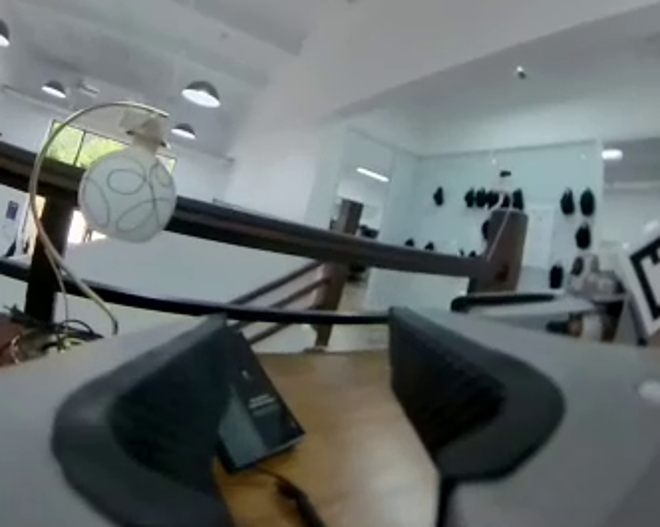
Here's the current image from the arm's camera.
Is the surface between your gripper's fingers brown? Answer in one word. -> Yes
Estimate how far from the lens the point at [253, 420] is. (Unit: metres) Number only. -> 0.4
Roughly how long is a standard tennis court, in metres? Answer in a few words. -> About 24 metres
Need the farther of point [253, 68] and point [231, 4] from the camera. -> point [253, 68]
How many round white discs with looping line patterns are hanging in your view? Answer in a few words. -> Just one
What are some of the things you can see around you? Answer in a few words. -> Wooden surface, dark box, railing, hanging white disc, ceiling lamps
